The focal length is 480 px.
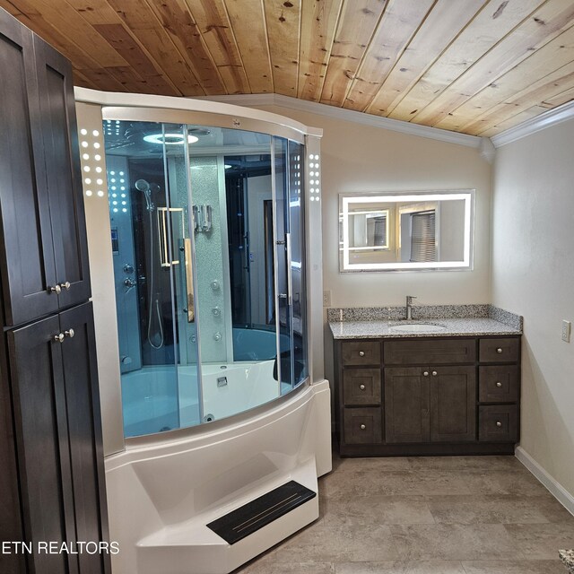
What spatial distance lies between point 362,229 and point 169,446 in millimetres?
2188

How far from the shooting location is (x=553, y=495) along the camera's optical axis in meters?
2.89

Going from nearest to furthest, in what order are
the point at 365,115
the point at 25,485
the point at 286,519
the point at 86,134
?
the point at 25,485, the point at 86,134, the point at 286,519, the point at 365,115

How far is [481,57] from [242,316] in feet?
6.10

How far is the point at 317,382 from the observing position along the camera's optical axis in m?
3.18

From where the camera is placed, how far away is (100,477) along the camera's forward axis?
66.7 inches

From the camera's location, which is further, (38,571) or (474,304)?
(474,304)

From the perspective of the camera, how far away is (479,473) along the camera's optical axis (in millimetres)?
3189

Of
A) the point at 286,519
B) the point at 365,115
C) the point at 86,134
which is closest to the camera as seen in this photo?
the point at 86,134

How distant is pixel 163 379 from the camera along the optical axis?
8.61 ft

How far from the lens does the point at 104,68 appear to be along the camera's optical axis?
264 cm

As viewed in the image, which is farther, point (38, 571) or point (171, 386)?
point (171, 386)

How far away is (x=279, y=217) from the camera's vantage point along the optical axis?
2.90 m

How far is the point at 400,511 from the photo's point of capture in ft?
9.09

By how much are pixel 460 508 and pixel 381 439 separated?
72 cm

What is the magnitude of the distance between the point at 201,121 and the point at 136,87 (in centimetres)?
97

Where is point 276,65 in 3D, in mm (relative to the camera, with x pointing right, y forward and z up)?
(-59, 2730, 1257)

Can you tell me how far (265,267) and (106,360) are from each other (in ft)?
3.65

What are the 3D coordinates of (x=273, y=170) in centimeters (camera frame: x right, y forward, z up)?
(-8, 281, 68)

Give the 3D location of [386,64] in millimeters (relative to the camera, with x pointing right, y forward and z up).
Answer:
(483, 2342, 1087)

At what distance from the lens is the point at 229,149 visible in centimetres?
268

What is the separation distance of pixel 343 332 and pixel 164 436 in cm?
149
